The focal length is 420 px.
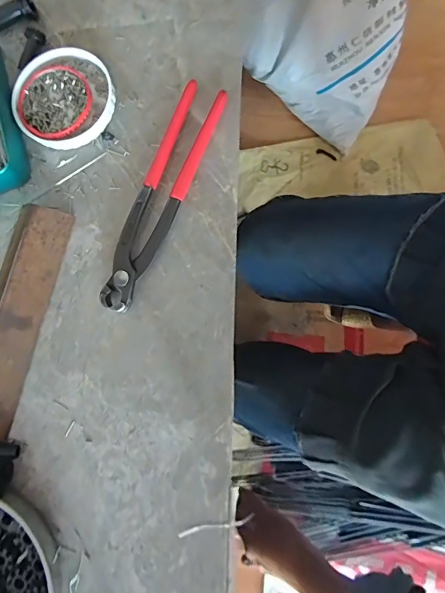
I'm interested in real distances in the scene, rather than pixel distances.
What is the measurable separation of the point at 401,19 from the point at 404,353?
2.653 feet

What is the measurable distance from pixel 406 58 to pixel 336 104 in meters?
0.39

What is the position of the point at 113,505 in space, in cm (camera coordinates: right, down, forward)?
(-8.2, 15.0, 34.0)

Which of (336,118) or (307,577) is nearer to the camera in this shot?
(307,577)

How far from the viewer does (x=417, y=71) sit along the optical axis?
1203 mm

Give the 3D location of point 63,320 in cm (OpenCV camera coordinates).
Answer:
(-13.0, 1.7, 34.4)

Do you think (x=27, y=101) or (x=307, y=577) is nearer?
(x=27, y=101)

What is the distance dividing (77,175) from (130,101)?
8.0 centimetres

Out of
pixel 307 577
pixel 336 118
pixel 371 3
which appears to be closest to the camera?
pixel 307 577

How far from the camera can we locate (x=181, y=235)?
33.9 cm

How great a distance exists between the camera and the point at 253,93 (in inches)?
42.81

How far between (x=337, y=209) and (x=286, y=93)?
2.117 feet

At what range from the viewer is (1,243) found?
1.142 ft

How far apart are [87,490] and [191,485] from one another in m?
0.08

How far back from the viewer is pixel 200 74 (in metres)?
0.34

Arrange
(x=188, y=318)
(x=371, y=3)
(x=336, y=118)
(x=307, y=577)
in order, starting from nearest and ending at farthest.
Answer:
(x=188, y=318) < (x=307, y=577) < (x=371, y=3) < (x=336, y=118)

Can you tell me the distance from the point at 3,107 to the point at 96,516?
332 mm

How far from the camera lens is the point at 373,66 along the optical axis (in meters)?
0.97

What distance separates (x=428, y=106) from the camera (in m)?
1.22

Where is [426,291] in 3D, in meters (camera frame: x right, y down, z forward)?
(0.235, -0.010, 0.511)

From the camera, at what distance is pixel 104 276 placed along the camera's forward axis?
13.55 inches

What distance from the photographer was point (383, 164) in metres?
1.12
